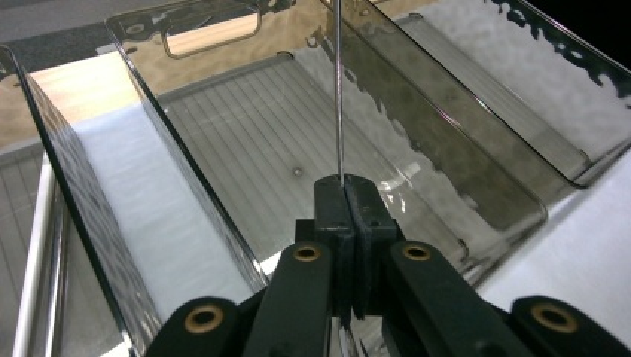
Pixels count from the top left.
> In this picture, how far from the camera is the point at (x=146, y=104)?
a) 708 mm
b) 402 mm
c) 228 mm
d) 129 mm
c
> Distance of the point at (x=566, y=222) from the lens?
a) 168 mm
b) 271 mm
c) 104 mm
d) 65 mm
b
> Taking depth into account, what's the distance between the point at (x=58, y=18) and the point at (x=110, y=122)?
a) 1389 mm
b) 2455 mm
a
> distance from the point at (x=435, y=153) to the point at (x=552, y=57)?
a) 128 mm
b) 186 mm
b
> How far from the camera would you say the point at (x=110, y=122) is?
a) 481 mm
b) 259 mm
b
